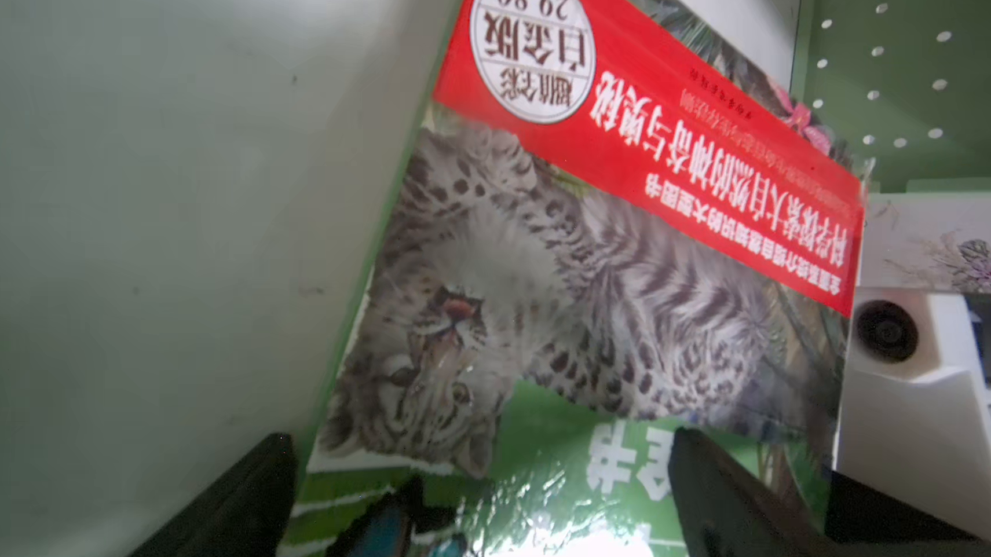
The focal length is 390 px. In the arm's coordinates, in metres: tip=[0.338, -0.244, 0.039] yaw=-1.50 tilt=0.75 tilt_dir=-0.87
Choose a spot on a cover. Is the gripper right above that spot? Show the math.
Cover: pixel (614, 275)
Going straight down, the gripper lands at: (487, 451)
Offset right in the image ≈ 0.038 m
Offset up in the image ≈ 0.038 m
Image right, in the arm's axes = (cos(yaw), sin(yaw)) = (cos(-1.50), sin(-1.50)) = (0.071, -0.997)
Image up, in the arm's axes = (-sin(yaw), cos(yaw)) = (0.997, 0.071)
Move = offset right · image right + offset up · image up = 0.038 · (0.071, -0.997) + 0.038 · (0.997, 0.071) = (0.041, -0.035) m
New position = tip + move = (0.338, -0.244) + (0.041, -0.035) = (0.379, -0.279) m
Length of the move = √(0.041² + (-0.035)²) = 0.054 m
Lined up (within 0.02 m)? 0.054 ≥ 0.02, so no
